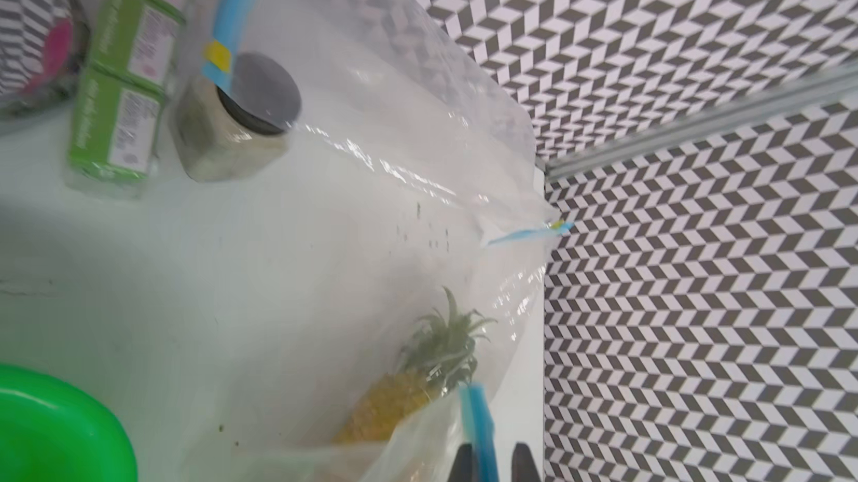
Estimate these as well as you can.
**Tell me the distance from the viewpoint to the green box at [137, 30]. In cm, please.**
20.4cm

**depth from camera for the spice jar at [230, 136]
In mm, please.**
217mm

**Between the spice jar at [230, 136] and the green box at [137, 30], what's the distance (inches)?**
2.8in

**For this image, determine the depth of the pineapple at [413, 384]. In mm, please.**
324mm

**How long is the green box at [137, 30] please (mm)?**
48mm

